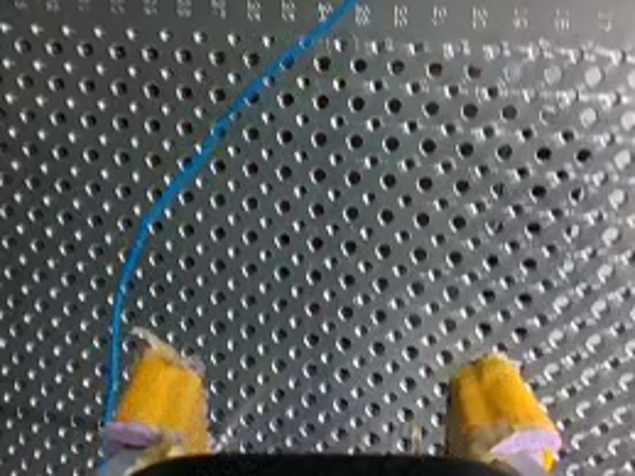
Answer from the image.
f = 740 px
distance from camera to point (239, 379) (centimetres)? Its depth is about 46.1 centimeters.
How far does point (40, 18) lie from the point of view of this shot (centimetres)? Looks like 43.2 centimeters.
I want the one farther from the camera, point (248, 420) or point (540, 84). Point (248, 420) is deeper.
